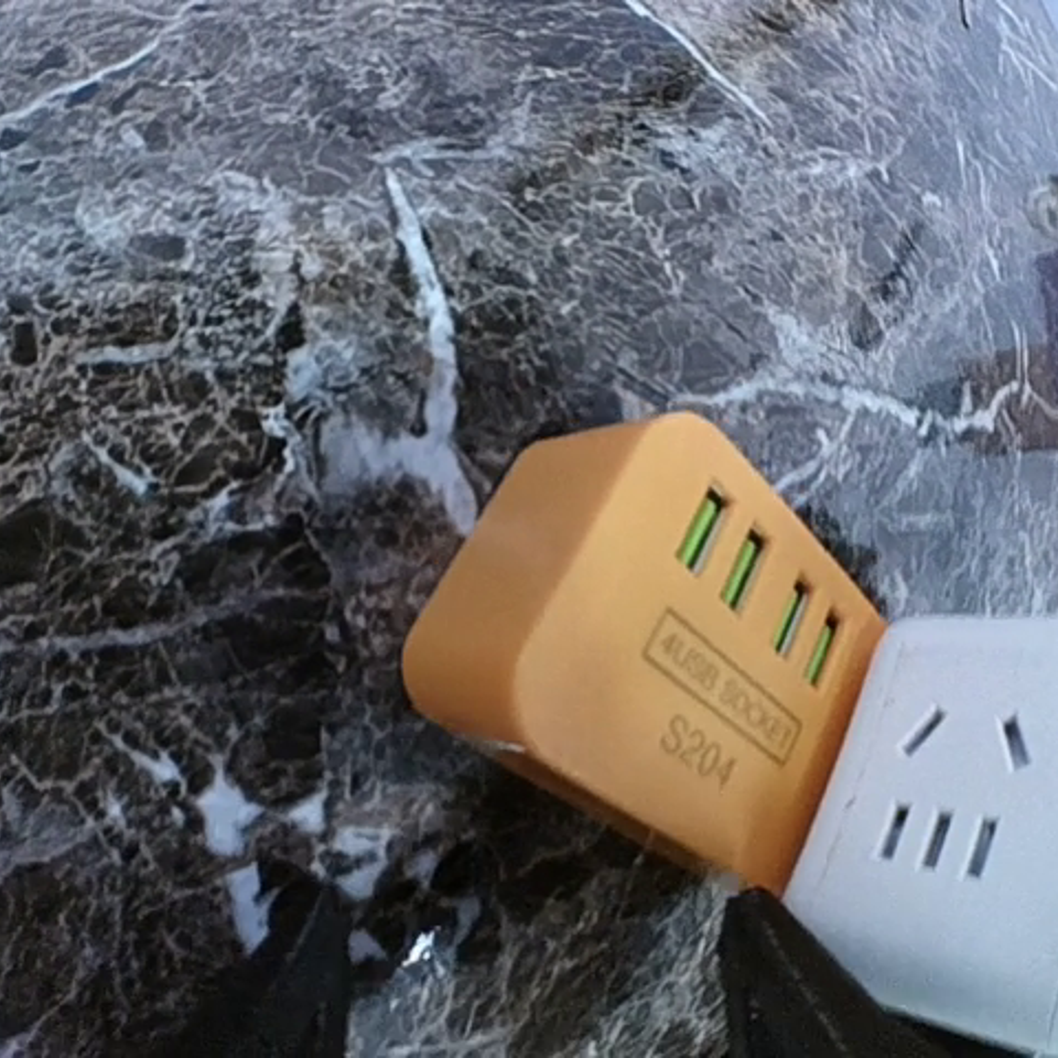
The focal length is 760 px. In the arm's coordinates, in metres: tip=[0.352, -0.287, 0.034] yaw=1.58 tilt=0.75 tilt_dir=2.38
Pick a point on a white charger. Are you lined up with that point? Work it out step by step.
White charger: pixel (1017, 854)
Going straight down, the gripper lands at: (475, 890)
Error right in the image ≈ 0.035 m
Error up in the image ≈ 0.014 m
Image right, in the arm's axes = (cos(yaw), sin(yaw)) = (cos(1.58), sin(1.58)) = (-0.009, 1.000)
Image up, in the arm's axes = (-sin(yaw), cos(yaw)) = (-1.000, -0.009)
Move = error right · image right + error up · image up = 0.035 · (-0.009, 1.000) + 0.014 · (-1.000, -0.009) = (-0.014, 0.035) m
Goal = tip + move = (0.352, -0.287) + (-0.014, 0.035) = (0.338, -0.252) m
Distance to move = √((-0.014)² + 0.035²) = 0.038 m
Lined up (within 0.02 m)? 0.038 ≥ 0.02, so no
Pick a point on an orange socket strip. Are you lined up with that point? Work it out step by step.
Orange socket strip: pixel (640, 633)
Going straight down, the gripper lands at: (475, 890)
Error right in the image ≈ 0.005 m
Error up in the image ≈ 0.042 m
Image right, in the arm's axes = (cos(yaw), sin(yaw)) = (cos(1.58), sin(1.58)) = (-0.009, 1.000)
Image up, in the arm's axes = (-sin(yaw), cos(yaw)) = (-1.000, -0.009)
Move = error right · image right + error up · image up = 0.005 · (-0.009, 1.000) + 0.042 · (-1.000, -0.009) = (-0.042, 0.005) m
Goal = tip + move = (0.352, -0.287) + (-0.042, 0.005) = (0.310, -0.282) m
Distance to move = √((-0.042)² + 0.005²) = 0.042 m
Lined up (within 0.02 m)? 0.042 ≥ 0.02, so no
